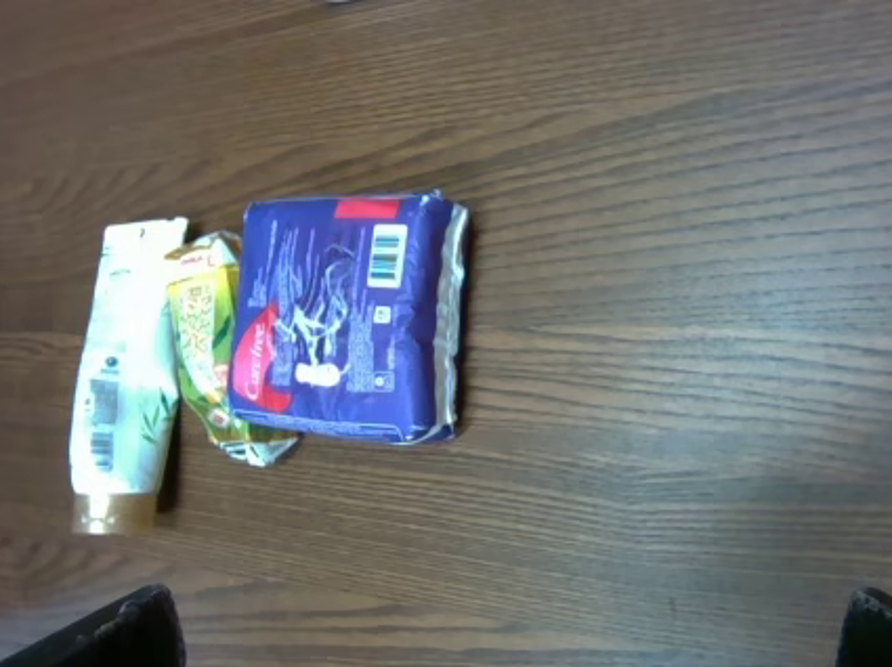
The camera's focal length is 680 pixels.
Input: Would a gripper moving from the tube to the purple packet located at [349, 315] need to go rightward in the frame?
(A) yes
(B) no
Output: (A) yes
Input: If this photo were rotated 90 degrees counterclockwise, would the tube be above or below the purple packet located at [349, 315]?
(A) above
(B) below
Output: (B) below
